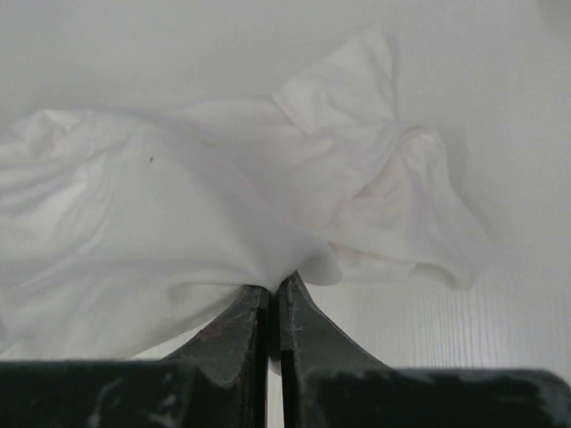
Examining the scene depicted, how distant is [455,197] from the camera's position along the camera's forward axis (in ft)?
1.04

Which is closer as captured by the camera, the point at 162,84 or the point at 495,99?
the point at 495,99

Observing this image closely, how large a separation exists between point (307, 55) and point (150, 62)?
143mm

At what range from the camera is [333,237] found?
0.32 meters

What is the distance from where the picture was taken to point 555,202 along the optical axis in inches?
12.57

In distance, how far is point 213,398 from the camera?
0.136 ft

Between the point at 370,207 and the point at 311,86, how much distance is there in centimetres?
11.4

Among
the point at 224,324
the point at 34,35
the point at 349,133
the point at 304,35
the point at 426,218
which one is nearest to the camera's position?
the point at 224,324

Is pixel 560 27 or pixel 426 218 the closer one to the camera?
pixel 426 218

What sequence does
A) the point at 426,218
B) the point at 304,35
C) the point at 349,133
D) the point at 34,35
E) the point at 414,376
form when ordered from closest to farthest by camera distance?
the point at 414,376
the point at 426,218
the point at 349,133
the point at 304,35
the point at 34,35

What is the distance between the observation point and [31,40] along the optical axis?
0.43m

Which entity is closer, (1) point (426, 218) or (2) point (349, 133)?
(1) point (426, 218)

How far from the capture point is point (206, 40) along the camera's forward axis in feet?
1.30

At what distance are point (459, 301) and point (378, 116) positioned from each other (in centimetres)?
15.1

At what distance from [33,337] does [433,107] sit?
1.102 feet

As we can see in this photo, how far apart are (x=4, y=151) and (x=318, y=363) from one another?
1.212ft

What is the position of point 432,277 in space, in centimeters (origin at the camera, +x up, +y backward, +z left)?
(-4.6, -32.0, -10.7)

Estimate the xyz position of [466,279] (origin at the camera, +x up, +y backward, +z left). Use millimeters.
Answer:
(-47, -313, -129)

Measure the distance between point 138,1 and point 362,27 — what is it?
0.702 ft

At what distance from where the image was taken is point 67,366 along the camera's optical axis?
0.113 feet

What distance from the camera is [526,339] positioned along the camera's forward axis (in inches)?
11.86

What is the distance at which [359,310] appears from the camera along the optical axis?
322 mm

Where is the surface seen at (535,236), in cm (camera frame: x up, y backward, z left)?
(-1.6, -31.6, -18.1)
